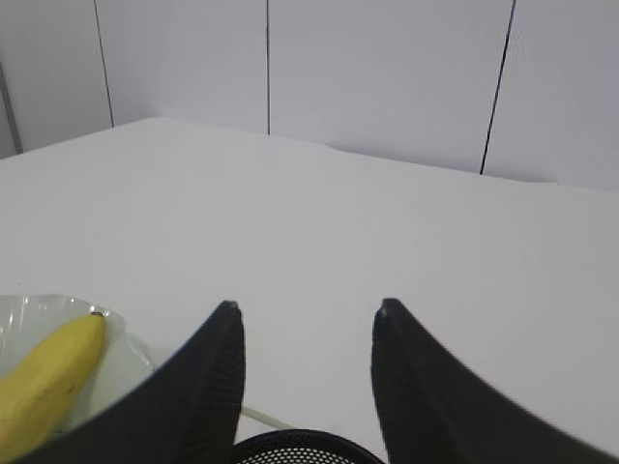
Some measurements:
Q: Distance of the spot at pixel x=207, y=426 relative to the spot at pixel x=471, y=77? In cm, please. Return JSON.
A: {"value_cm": 76.9}
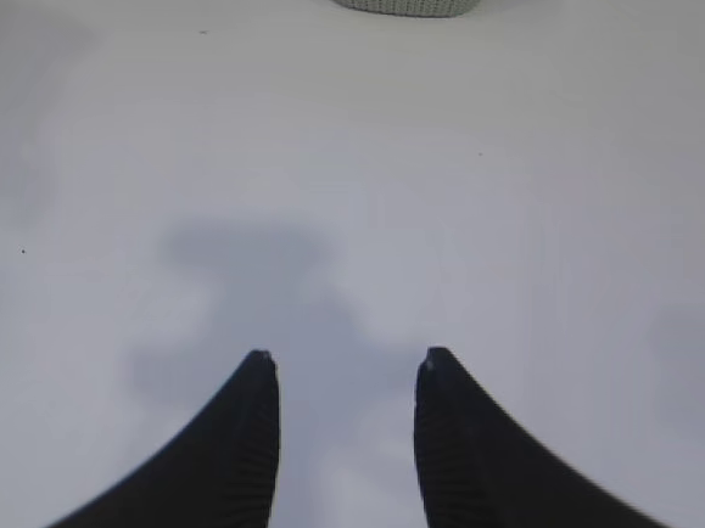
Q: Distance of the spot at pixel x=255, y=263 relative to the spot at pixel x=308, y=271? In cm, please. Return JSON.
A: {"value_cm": 3.4}
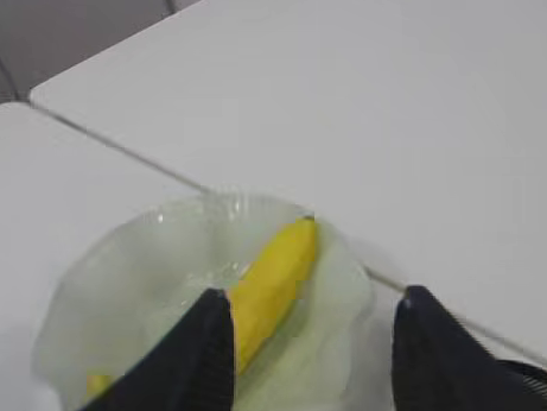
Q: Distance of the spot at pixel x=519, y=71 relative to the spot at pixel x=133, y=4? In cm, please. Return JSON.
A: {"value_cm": 107.5}
